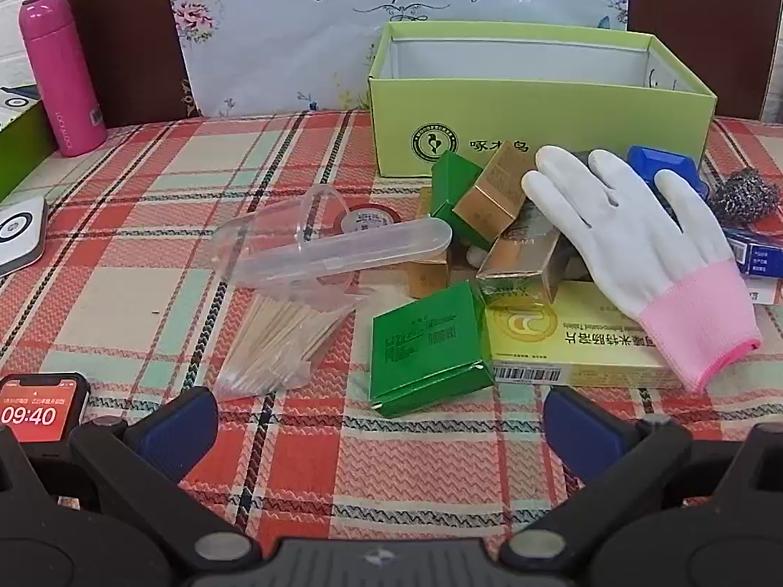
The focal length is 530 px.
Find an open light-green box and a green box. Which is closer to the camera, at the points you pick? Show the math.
Open light-green box: at (537, 121), depth ≈ 38.3 cm
Green box: at (428, 346), depth ≈ 26.2 cm
Compare the depths: 26.2 < 38.3
Closer: green box
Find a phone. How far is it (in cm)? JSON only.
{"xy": [31, 410], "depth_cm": 26.0}
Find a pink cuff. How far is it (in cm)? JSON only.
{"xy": [699, 323], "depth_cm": 24.6}
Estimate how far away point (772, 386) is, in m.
0.25
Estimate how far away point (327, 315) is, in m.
0.31
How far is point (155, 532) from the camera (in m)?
0.06
